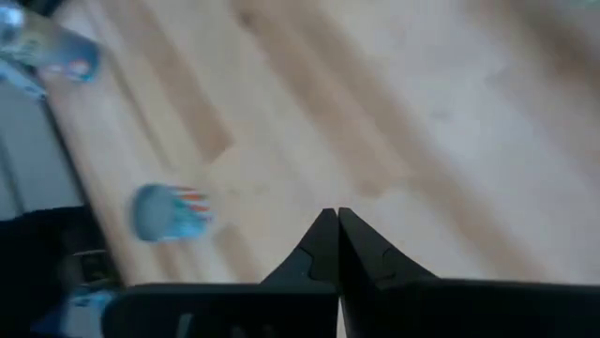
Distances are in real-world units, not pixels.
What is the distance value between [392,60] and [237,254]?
265 millimetres

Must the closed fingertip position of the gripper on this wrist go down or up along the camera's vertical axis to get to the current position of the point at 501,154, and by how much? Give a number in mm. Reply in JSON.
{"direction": "up", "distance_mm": 34}

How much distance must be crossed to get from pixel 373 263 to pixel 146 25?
488 mm

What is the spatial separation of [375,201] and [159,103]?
1.013 feet

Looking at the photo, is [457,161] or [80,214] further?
[80,214]

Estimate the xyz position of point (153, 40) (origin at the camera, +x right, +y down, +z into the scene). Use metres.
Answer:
(-0.208, -0.183, 0.420)

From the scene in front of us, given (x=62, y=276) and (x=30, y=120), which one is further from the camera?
(x=30, y=120)

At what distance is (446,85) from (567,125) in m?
0.099

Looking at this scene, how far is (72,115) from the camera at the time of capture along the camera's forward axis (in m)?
0.468

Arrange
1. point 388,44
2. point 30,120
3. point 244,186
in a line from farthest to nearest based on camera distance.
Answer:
point 30,120 > point 244,186 > point 388,44

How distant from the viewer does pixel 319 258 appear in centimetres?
6.7

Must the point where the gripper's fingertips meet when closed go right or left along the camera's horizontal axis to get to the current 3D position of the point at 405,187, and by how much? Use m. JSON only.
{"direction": "right", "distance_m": 0.087}

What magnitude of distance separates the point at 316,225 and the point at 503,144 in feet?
0.805

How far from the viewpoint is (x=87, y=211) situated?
1.430ft

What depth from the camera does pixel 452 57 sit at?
0.281m

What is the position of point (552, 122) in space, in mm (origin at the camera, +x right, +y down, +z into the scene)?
(208, -41, 249)

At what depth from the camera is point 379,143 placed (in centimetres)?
29.8

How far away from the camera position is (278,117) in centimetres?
34.0

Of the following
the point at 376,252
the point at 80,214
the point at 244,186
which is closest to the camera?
the point at 376,252

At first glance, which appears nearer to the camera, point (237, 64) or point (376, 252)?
point (376, 252)

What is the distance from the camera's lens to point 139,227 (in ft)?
1.070

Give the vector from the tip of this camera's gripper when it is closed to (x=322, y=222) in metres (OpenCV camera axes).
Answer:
(-0.005, -0.003, -0.019)

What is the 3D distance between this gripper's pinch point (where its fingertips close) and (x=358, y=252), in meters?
0.037

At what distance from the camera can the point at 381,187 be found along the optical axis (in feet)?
0.966

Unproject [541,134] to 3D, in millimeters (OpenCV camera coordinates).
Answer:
(200, -31, 251)

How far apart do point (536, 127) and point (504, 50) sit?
0.073 metres

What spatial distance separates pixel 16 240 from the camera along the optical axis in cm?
37.4
